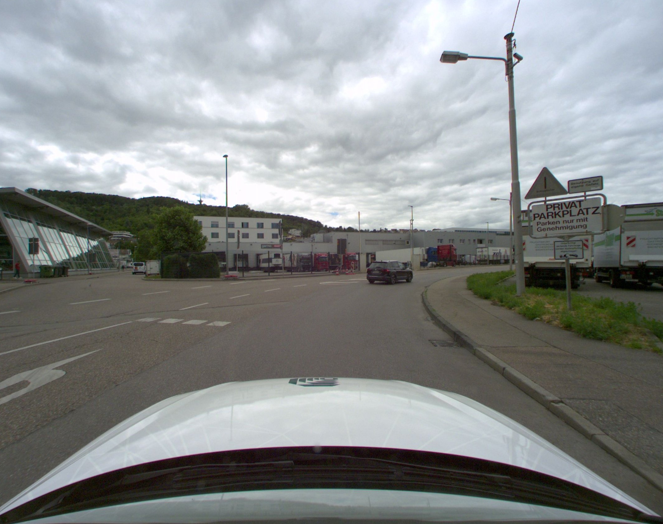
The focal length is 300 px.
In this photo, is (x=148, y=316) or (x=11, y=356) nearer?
(x=11, y=356)

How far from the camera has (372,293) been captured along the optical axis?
15.0 meters

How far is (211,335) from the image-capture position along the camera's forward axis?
6079 millimetres

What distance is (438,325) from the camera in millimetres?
7921

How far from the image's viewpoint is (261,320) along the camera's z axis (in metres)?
7.81

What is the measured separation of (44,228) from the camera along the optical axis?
38.7m

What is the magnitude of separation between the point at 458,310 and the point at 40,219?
53280mm

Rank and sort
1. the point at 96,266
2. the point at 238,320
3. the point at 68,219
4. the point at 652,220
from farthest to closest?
the point at 96,266 → the point at 68,219 → the point at 652,220 → the point at 238,320

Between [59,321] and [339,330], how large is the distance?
23.8ft

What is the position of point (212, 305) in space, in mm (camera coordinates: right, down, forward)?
(-4175, 1487, 10187)

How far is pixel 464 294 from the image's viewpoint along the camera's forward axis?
42.9 feet

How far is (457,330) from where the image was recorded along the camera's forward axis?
6729mm

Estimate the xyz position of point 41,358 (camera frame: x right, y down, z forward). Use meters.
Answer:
(-4.61, 1.51, 4.42)

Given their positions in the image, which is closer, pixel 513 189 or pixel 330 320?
pixel 330 320

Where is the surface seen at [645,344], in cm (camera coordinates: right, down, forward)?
(497, 130, 519)

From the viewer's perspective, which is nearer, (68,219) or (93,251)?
(68,219)

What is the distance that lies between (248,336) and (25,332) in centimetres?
503

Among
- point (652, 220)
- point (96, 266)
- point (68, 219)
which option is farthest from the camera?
point (96, 266)

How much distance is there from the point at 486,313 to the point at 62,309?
41.4 feet

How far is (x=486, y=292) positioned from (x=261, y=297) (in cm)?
858

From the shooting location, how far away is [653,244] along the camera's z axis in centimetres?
1318

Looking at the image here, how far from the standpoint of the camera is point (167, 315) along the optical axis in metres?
8.21

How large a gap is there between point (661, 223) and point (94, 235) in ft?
270
